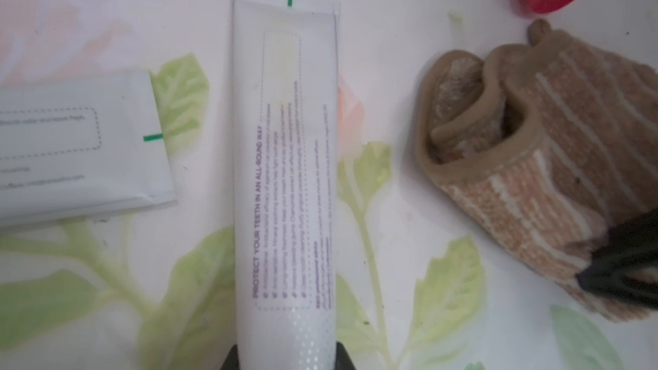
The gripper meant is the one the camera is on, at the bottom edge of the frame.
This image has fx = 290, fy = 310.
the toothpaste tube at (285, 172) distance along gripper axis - 3.1 cm
